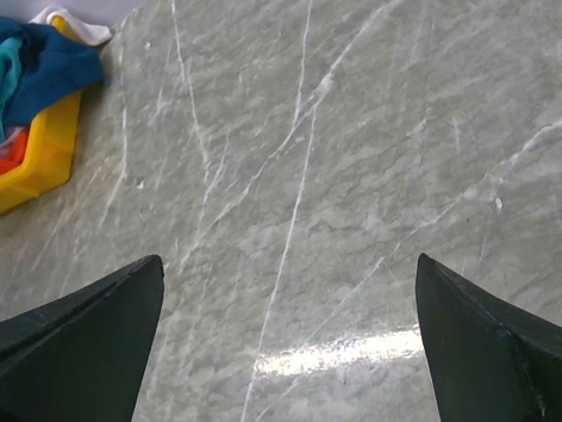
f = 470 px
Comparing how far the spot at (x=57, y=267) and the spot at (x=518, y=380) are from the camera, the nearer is the spot at (x=518, y=380).
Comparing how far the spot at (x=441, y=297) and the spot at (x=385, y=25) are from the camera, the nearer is the spot at (x=441, y=297).
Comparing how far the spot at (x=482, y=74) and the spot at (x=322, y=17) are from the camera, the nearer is the spot at (x=482, y=74).
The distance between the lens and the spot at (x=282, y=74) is 17.4 inches.
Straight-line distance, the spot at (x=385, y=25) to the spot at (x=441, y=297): 12.9 inches.
